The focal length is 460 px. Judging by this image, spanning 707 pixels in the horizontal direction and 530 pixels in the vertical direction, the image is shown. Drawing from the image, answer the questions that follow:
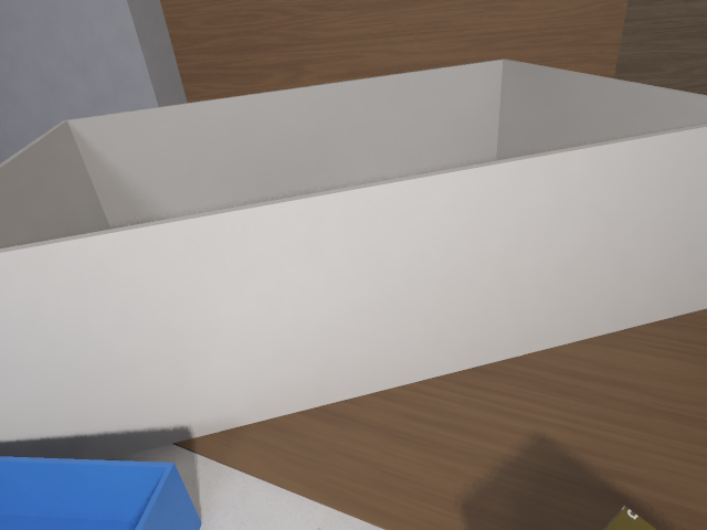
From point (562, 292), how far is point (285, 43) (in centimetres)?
66.5

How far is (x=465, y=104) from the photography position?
0.678 metres

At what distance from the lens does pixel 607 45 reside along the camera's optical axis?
2.406 feet

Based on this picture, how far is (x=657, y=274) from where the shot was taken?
14.71 inches

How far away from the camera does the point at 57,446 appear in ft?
1.029

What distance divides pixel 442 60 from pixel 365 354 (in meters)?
0.620

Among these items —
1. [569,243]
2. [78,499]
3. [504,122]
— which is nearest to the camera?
[78,499]

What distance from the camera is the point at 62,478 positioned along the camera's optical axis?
0.270 meters

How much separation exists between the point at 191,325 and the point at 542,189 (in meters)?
0.248

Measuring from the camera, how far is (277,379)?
1.087 feet

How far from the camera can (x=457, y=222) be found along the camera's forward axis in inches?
11.96

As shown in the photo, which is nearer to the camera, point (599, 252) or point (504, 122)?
point (599, 252)

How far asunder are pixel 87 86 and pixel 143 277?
1109mm

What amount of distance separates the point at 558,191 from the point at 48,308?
12.91 inches

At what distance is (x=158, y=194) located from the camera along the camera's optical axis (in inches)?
25.02

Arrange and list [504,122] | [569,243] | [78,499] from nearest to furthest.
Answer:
[78,499] → [569,243] → [504,122]

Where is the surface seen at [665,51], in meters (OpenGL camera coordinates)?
(1.543, 1.057, -2.266)

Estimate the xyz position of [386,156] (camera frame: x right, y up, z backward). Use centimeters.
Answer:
(4.9, 16.3, -68.7)

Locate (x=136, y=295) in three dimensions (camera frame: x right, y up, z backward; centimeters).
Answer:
(-13.0, -1.8, -27.4)

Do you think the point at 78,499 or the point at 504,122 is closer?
the point at 78,499

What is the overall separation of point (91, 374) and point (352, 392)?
18.1 cm

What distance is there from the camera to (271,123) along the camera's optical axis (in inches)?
24.62
